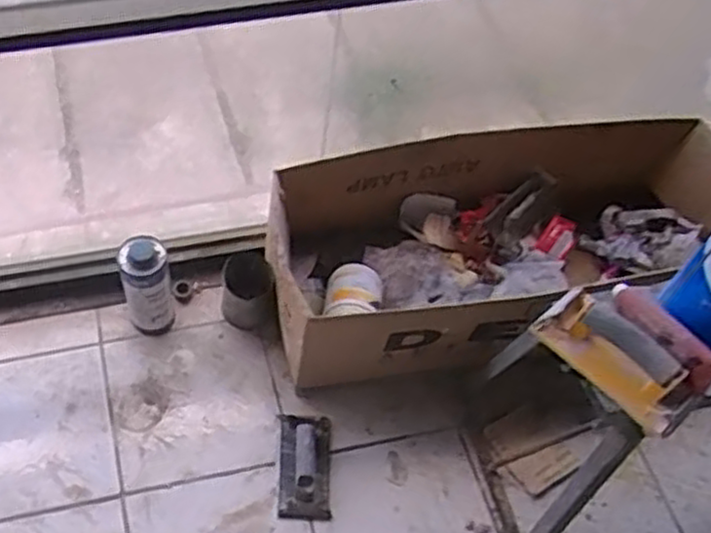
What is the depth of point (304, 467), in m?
1.264
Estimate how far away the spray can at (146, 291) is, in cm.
137.4
